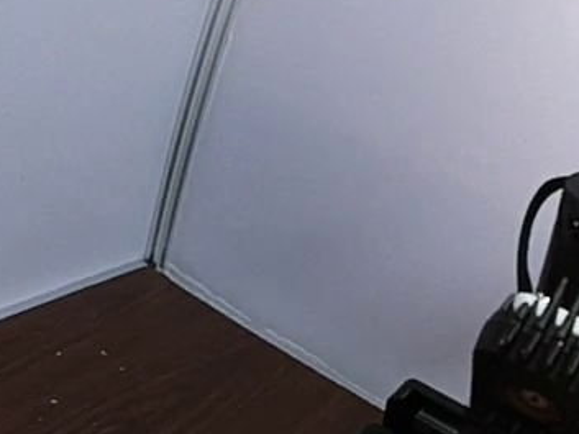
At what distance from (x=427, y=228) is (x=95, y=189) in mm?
468

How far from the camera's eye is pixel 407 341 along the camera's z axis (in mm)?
747

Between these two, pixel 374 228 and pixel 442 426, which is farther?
pixel 374 228

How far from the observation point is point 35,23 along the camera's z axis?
563mm

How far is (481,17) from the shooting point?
0.636 meters

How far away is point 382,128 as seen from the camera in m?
0.723

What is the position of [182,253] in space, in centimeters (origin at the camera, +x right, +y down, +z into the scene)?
(-18.2, 6.0, 93.0)

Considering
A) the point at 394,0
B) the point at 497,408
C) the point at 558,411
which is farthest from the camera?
the point at 394,0

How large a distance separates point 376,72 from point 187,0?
295 mm

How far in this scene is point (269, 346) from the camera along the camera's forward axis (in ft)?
2.577

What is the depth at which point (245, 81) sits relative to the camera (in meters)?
0.820

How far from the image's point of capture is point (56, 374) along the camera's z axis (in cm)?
59.7

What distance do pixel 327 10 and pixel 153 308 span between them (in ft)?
1.615

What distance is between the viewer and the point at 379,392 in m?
0.778

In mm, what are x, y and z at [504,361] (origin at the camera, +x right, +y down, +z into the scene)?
(50, 33, 118)

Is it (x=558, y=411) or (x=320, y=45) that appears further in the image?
(x=320, y=45)

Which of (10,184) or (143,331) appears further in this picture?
(143,331)

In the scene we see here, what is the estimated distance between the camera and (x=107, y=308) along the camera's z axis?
2.464 ft

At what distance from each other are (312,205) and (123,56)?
33.8 cm

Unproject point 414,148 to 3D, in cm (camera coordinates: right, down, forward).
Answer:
(16.1, -9.1, 70.5)

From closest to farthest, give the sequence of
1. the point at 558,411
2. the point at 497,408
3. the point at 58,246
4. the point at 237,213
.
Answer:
the point at 558,411 < the point at 497,408 < the point at 58,246 < the point at 237,213

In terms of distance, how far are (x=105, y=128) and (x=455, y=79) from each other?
1.540ft

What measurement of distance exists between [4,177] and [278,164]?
38.5 cm
